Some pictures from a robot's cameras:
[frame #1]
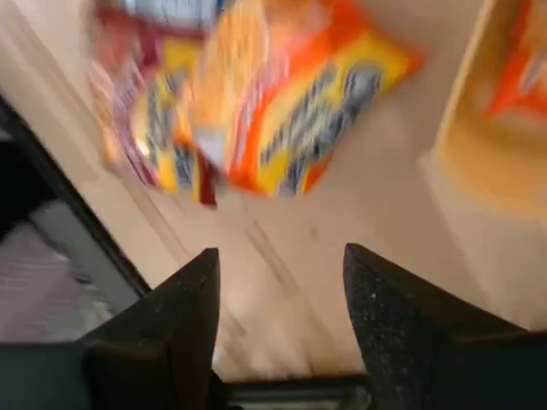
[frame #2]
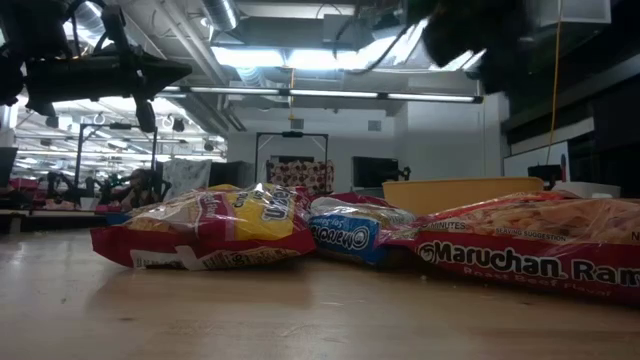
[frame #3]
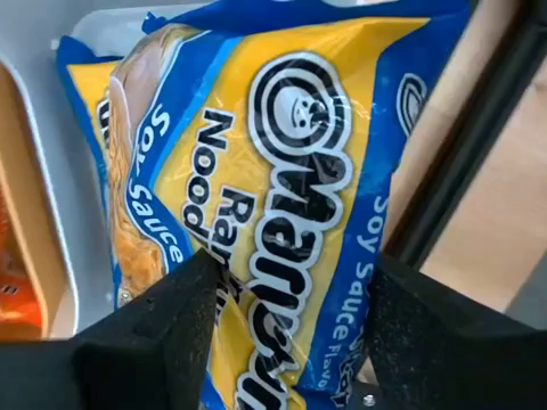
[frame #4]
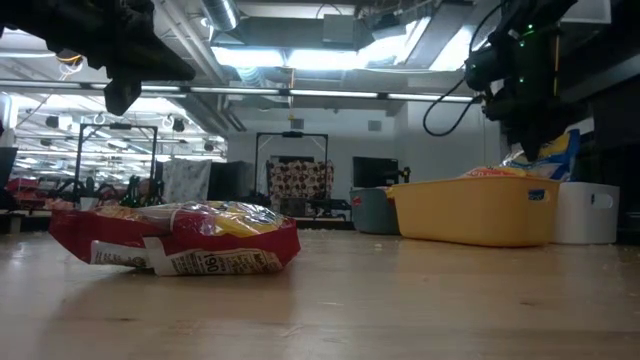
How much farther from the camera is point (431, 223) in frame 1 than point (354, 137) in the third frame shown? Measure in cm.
18.9 cm.

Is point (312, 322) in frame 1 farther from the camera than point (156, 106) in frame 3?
Yes.

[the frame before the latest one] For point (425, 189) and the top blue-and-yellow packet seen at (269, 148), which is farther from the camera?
Point (425, 189).

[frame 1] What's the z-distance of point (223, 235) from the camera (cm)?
34.4 cm.

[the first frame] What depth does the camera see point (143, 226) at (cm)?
37.9 cm.

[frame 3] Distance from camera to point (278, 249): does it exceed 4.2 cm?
Yes.

